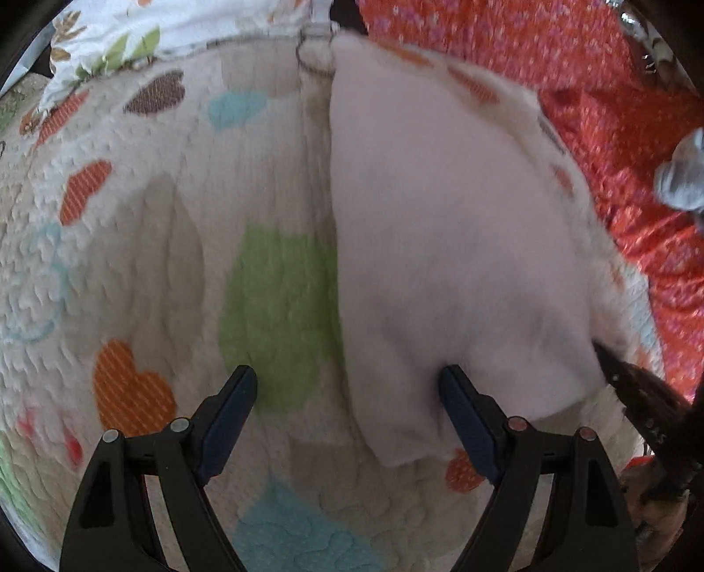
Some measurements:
Is point [473, 263] nearer than 30 cm to the camera or not? Answer yes or no. Yes
Is point [470, 406] nearer than 19 cm to the camera or not? Answer yes or no. Yes
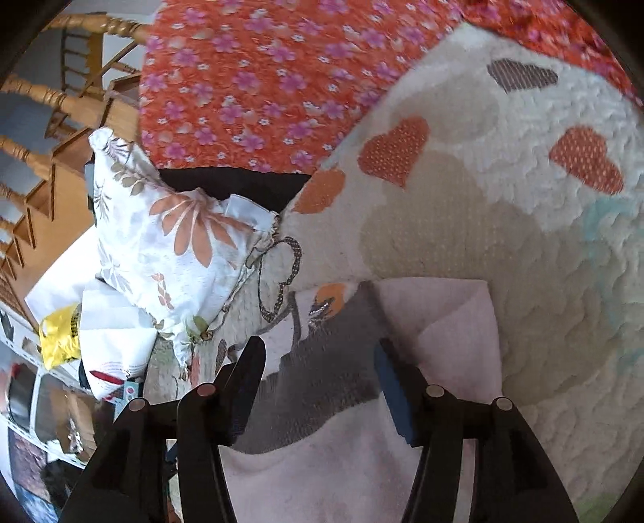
Is point [215, 130] nearer than 56 cm to the camera or not? Answer yes or no. Yes
Is point [283, 386] nearer than 38 cm to the camera or not? Answer yes or no. Yes
